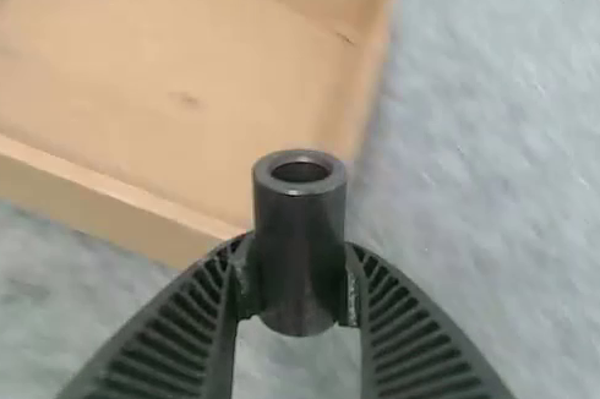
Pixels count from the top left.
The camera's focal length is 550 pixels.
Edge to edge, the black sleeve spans 2 centimetres.
